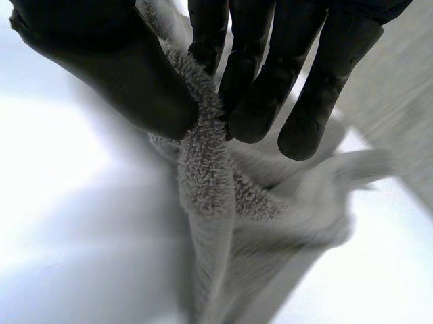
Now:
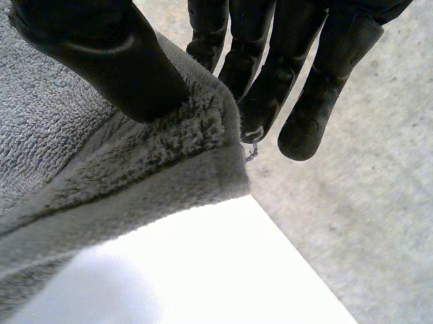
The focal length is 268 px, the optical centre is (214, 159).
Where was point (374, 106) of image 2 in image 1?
out of view
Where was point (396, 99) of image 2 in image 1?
out of view
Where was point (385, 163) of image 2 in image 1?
out of view
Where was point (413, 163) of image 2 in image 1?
out of view
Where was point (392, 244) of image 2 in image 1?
out of view
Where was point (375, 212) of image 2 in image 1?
out of view
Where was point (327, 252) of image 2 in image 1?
out of view
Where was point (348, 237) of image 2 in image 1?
out of view
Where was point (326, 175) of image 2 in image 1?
out of view
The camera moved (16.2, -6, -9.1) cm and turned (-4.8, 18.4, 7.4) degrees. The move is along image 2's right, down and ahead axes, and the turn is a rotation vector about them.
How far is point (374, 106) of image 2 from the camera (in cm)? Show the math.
In image 1: out of view, so can't triangulate
Estimated depth ≈ 53.5 cm
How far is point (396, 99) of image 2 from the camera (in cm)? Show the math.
In image 1: out of view, so can't triangulate
Estimated depth ≈ 51.4 cm
